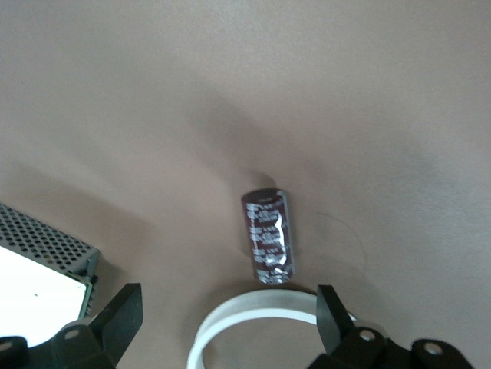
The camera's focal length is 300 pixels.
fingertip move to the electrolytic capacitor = 2.3cm right, 2.7cm up, 3.5cm forward
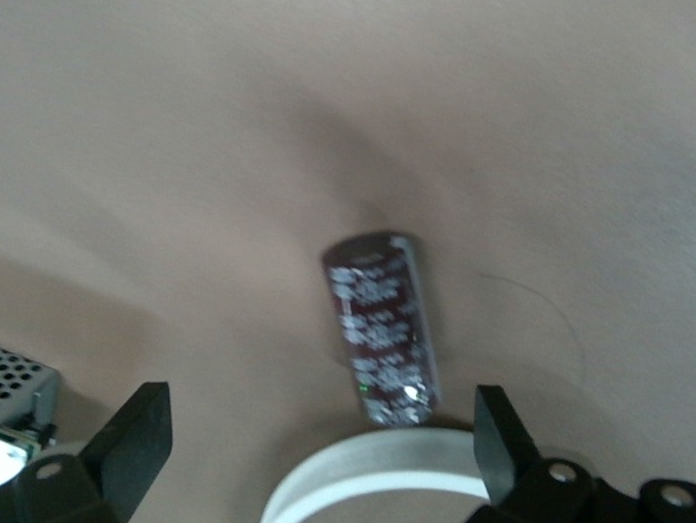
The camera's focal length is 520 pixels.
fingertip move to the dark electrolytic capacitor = 1.9cm right, 2.6cm up, 0.5cm forward
